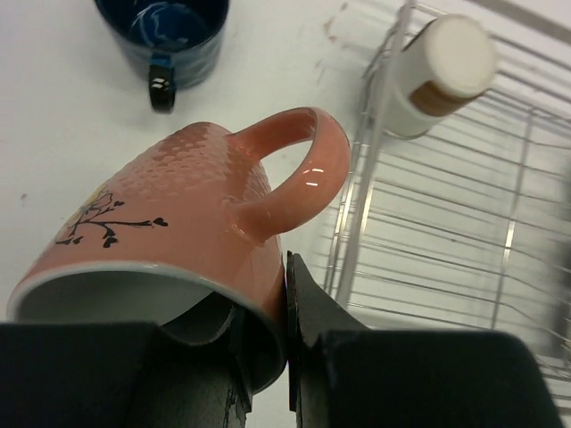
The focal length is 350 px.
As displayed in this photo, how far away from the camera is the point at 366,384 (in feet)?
0.10

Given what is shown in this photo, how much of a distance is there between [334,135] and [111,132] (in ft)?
0.88

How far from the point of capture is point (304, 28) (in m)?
0.34

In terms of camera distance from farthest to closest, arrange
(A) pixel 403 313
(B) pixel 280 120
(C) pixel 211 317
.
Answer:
(A) pixel 403 313 > (B) pixel 280 120 > (C) pixel 211 317

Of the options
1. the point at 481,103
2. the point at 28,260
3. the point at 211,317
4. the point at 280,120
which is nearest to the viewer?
the point at 211,317

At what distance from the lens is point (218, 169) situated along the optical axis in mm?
117

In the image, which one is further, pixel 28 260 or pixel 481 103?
pixel 481 103

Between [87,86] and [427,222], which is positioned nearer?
[87,86]

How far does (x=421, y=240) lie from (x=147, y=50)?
307 mm

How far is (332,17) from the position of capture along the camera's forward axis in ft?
1.15

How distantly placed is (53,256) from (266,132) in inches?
3.16

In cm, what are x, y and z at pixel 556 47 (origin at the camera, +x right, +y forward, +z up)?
(32.6, 42.4, 20.8)

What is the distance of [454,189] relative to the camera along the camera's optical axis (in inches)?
15.11

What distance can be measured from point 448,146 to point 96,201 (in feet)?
1.22

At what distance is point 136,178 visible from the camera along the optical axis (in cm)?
10.8

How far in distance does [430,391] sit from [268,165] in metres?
0.31

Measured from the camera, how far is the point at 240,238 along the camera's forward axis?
9.8 cm

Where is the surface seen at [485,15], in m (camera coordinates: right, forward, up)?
(0.226, 0.398, 0.233)

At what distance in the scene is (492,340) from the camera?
0.03 meters

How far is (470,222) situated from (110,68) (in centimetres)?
39.3

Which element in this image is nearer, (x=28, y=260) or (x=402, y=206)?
(x=28, y=260)

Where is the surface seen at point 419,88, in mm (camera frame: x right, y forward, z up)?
(97, 262, 97)

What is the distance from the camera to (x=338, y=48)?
35.2 cm
